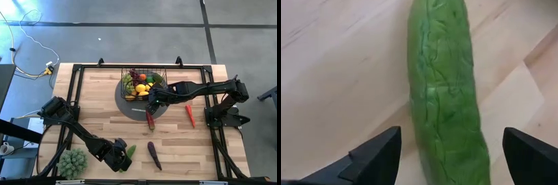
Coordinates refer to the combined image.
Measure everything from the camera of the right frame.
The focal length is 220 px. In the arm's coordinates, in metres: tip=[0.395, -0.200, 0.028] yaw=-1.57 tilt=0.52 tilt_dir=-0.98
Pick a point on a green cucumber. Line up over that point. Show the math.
Green cucumber: at (445, 111)
Going straight down, the gripper lands at: (456, 137)
Offset right in the image ≈ -0.006 m
Offset up in the image ≈ 0.013 m
Image right, in the arm's axes = (cos(yaw), sin(yaw)) = (cos(-1.57), sin(-1.57)) = (0.001, -1.000)
Image up, in the arm's axes = (-sin(yaw), cos(yaw)) = (1.000, 0.001)
Move = offset right × image right + offset up × image up = -0.006 × (0.001, -1.000) + 0.013 × (1.000, 0.001) = (0.013, 0.006) m
Target = tip + move = (0.395, -0.200) + (0.013, 0.006) = (0.408, -0.194) m
Length of the move = √(0.013² + 0.006²) = 0.014 m
Lined up before moving (within 0.02 m)? 0.014 < 0.02, so yes
